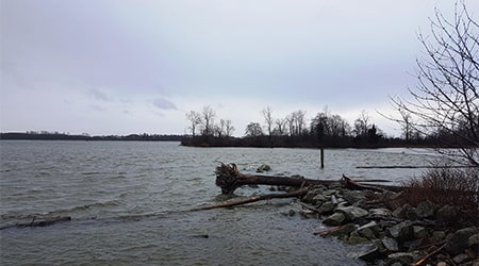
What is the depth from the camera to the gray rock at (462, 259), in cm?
660.5
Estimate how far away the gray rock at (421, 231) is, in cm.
803.9
